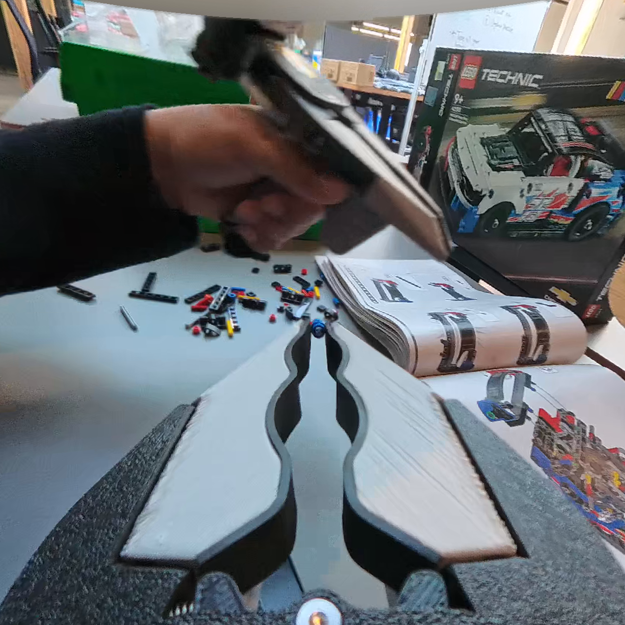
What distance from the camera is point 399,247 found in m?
0.649

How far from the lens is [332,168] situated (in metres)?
0.236

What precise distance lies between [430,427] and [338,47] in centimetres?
570.6

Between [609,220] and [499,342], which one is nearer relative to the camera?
[499,342]

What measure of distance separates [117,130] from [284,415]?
0.228 metres

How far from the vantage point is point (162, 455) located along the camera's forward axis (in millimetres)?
79

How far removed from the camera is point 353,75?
3134 mm

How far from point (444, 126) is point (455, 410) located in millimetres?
737

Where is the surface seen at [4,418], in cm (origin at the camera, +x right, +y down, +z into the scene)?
(-20.1, 7.1, 26.0)

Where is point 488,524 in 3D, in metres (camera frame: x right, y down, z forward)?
(0.030, 0.036, 0.063)

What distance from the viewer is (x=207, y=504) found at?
0.223ft

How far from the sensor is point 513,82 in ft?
1.934

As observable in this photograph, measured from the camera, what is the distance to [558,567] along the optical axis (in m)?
0.056

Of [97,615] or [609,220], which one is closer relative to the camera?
[97,615]

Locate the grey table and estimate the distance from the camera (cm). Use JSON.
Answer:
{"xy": [14, 405], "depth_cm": 27.0}

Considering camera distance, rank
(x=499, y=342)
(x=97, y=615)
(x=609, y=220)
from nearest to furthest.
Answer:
(x=97, y=615), (x=499, y=342), (x=609, y=220)

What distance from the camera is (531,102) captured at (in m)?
0.562

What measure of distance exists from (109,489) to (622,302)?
18.16 inches

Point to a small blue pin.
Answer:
(317,328)
